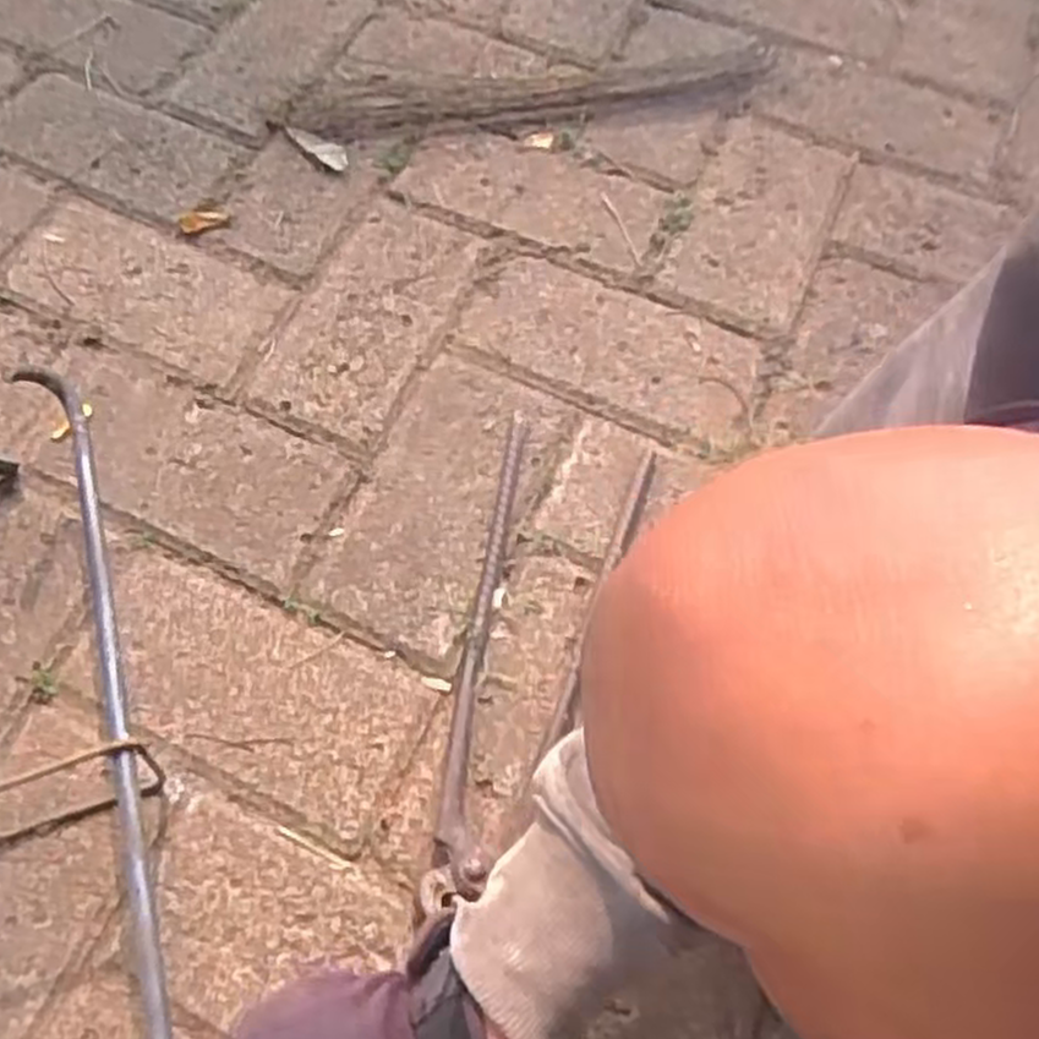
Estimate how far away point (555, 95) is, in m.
0.777
